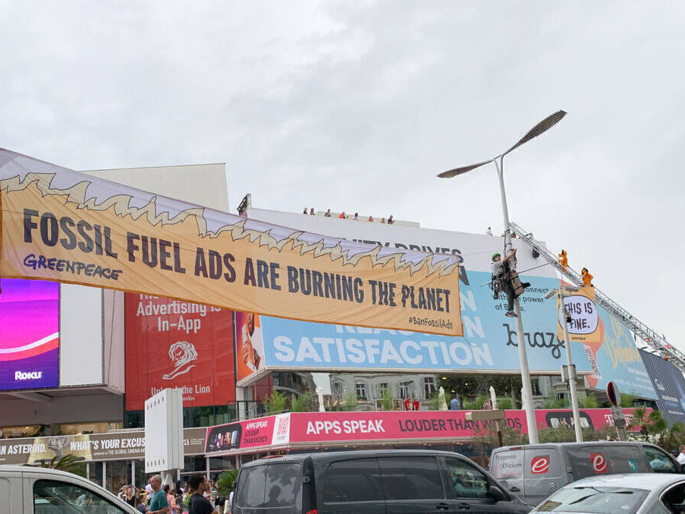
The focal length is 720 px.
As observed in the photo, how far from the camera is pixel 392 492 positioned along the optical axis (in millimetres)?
9970

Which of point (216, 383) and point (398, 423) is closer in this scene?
point (398, 423)

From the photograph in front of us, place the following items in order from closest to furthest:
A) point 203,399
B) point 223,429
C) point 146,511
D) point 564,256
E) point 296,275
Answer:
point 296,275 < point 146,511 < point 564,256 < point 223,429 < point 203,399

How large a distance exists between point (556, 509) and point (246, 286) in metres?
6.75

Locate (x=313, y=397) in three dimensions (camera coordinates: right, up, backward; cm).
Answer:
(-138, -669, -3438)

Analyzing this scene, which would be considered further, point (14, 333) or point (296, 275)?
point (14, 333)

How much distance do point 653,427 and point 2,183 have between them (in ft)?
114

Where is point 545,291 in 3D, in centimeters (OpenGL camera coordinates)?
(1324, -223, -4784)

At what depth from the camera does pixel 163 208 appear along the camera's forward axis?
490 inches

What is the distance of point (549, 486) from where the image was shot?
13.1 meters

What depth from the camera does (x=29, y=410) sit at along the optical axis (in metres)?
47.5

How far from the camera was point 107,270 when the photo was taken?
37.2ft

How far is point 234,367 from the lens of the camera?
46202 mm

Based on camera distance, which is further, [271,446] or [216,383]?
[216,383]

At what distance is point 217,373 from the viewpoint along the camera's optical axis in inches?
1831

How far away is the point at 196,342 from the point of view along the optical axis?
47.3m

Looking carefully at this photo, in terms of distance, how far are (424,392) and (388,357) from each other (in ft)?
9.41

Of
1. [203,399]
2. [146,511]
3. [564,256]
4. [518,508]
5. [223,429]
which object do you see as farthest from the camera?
[203,399]

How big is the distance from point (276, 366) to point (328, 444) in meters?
6.17

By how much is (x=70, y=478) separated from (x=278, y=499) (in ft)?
11.8

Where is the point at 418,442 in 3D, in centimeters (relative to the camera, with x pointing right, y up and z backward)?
(348, -854, -3350)

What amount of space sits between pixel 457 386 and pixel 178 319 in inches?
744

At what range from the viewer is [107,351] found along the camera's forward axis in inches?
1704
